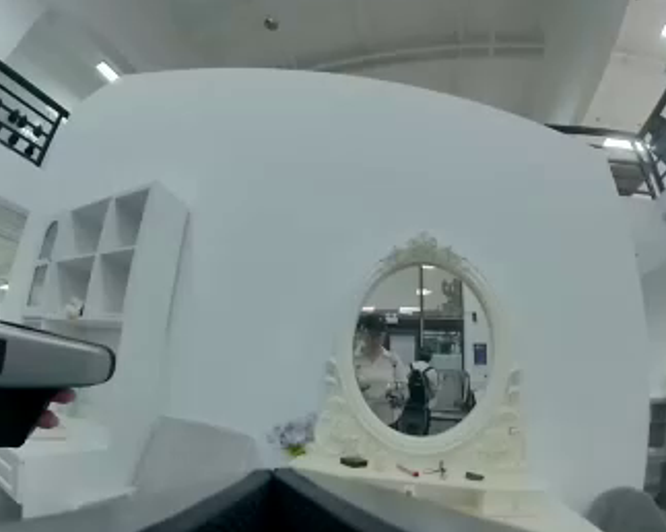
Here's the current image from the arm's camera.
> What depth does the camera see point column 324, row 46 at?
The estimated depth of point column 324, row 46 from the camera is 4.29 meters.
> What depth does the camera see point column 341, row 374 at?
The estimated depth of point column 341, row 374 from the camera is 0.99 meters.
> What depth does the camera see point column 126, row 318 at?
The estimated depth of point column 126, row 318 from the camera is 1.05 meters.
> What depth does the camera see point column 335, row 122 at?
The estimated depth of point column 335, row 122 from the camera is 1.48 meters.
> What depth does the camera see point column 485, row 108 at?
The estimated depth of point column 485, row 108 from the camera is 1.34 meters.
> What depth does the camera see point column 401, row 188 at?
The estimated depth of point column 401, row 188 from the camera is 1.24 meters.
